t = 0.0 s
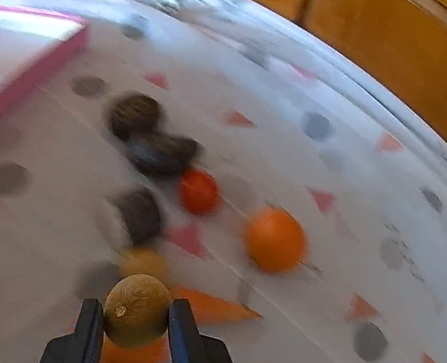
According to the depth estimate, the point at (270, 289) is 22.3 cm from the camera.
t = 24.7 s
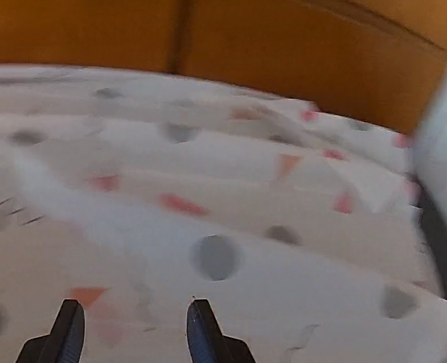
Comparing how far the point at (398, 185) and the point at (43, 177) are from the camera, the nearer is the point at (43, 177).
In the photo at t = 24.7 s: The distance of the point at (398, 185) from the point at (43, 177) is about 35.4 cm.
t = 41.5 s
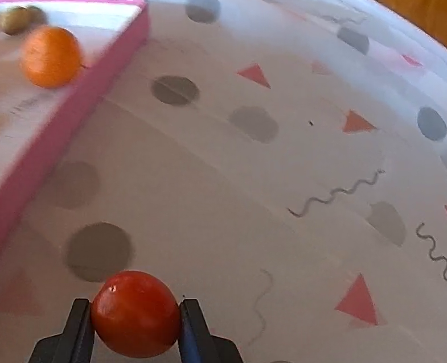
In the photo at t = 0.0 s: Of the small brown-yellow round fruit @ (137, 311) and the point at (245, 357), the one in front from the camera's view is the small brown-yellow round fruit @ (137, 311).
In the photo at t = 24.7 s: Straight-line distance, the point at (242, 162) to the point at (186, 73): 15.1 cm.
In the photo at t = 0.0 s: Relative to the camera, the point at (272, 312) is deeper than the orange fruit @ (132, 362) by 6.9 cm.
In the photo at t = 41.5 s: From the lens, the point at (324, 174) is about 21.1 cm away.
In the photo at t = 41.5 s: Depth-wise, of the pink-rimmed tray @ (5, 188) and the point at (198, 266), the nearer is the pink-rimmed tray @ (5, 188).
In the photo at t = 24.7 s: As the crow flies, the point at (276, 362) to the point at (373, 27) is 38.7 cm.
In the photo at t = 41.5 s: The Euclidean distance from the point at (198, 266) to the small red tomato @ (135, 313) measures 6.4 cm.
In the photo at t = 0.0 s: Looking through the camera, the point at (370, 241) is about 27.9 cm away.
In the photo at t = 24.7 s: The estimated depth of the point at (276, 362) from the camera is 21.1 cm.
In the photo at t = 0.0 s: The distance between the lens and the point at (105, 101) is 28.5 cm.
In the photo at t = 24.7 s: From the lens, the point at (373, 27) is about 38.2 cm away.
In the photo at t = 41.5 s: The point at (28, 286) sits 13.3 cm from the camera.
